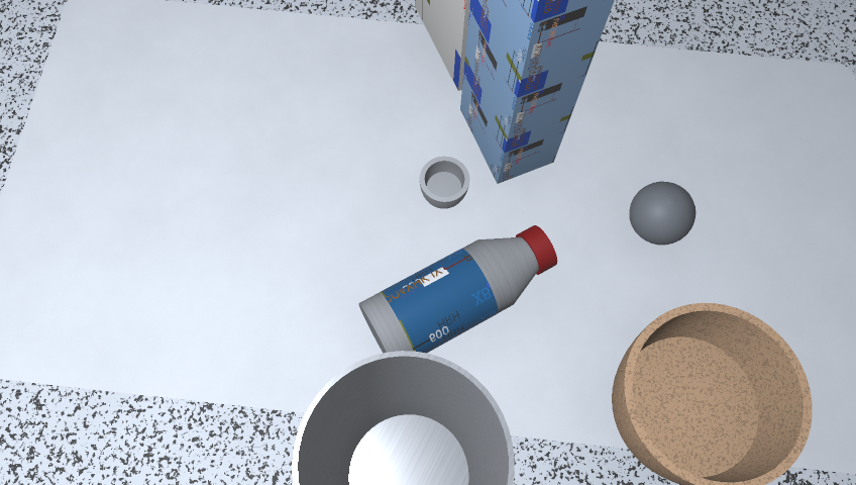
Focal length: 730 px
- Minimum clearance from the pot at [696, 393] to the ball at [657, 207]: 5.1 centimetres
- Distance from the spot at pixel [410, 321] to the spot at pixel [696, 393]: 19.2 centimetres
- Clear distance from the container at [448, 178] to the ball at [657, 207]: 11.0 centimetres
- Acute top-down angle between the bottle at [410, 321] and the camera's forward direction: 59 degrees
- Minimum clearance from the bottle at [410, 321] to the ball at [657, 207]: 6.1 centimetres
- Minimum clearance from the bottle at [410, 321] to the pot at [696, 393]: 6.8 centimetres
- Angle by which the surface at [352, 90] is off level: 0 degrees
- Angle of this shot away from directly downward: 20 degrees
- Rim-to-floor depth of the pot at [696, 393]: 4.9 centimetres
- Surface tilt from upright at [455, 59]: 0 degrees
